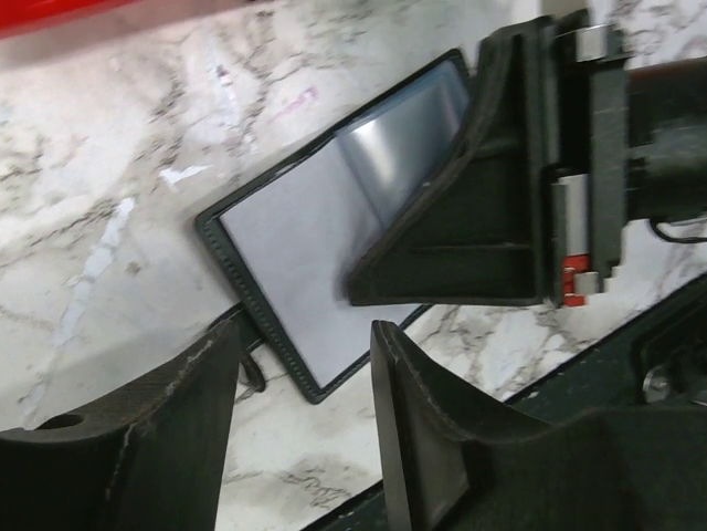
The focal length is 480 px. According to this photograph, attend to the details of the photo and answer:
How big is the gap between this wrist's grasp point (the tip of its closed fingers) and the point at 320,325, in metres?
0.070

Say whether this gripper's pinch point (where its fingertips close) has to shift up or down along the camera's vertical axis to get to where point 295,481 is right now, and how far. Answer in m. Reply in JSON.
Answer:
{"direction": "down", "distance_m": 0.082}

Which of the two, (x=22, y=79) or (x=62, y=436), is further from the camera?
(x=22, y=79)

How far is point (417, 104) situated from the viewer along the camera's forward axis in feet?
0.737

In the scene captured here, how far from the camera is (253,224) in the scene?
19.6 centimetres

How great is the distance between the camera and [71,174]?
0.166 m

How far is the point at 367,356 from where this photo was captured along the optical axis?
0.769ft

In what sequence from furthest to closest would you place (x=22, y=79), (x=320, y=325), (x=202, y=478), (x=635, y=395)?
1. (x=635, y=395)
2. (x=320, y=325)
3. (x=22, y=79)
4. (x=202, y=478)

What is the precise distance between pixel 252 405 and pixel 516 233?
133mm

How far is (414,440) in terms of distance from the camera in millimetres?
82

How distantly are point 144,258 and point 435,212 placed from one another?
0.116 m

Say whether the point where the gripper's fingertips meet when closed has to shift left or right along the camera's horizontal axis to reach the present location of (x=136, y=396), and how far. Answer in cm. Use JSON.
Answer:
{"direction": "left", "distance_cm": 2.5}

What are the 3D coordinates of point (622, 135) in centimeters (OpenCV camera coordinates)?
(8.5, -4.1, 15.5)

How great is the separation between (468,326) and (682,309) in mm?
210

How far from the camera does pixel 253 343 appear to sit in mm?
207

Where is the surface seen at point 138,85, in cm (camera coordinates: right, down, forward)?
(-8.0, -6.7, 17.4)

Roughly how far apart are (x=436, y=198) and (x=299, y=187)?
5.8 centimetres

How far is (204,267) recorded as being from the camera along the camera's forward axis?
0.633ft

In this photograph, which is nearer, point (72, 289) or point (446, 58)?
point (72, 289)

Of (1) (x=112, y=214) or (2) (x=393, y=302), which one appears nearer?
(1) (x=112, y=214)

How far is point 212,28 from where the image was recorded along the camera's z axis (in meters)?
0.185

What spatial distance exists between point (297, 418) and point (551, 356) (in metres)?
0.174

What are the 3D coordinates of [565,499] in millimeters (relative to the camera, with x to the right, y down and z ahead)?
(17, 19, 40)

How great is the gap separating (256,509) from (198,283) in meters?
0.109

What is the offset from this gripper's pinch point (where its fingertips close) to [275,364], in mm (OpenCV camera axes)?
(-21, 24, 65)

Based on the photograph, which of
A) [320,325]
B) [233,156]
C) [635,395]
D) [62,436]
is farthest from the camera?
[635,395]

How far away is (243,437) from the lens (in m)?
0.210
